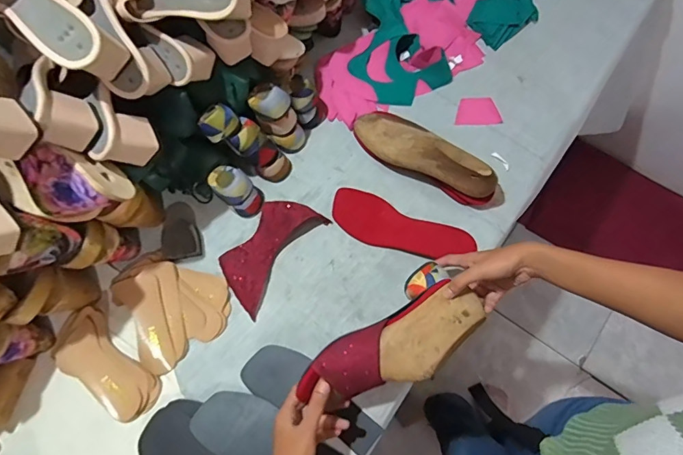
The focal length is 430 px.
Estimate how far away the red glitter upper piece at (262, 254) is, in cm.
66.7
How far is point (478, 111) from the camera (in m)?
0.754
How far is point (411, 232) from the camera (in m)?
0.666
